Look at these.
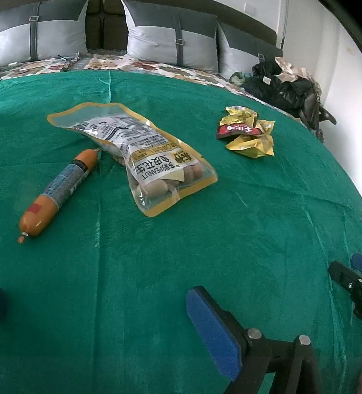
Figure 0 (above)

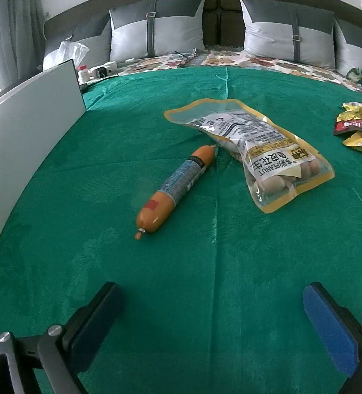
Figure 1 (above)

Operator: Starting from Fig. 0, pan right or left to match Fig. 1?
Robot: Left
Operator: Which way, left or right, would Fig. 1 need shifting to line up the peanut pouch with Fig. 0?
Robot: Left
